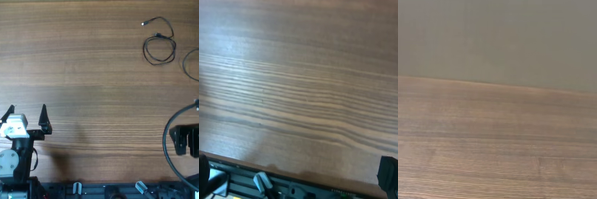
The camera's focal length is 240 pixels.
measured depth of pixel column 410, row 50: 59.5 cm
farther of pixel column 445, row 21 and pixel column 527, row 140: pixel column 445, row 21
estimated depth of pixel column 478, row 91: 58.0 cm
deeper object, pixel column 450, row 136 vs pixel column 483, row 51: pixel column 483, row 51
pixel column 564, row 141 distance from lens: 42.4 cm
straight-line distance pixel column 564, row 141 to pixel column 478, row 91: 24.6 cm
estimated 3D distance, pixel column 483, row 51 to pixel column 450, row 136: 26.2 cm
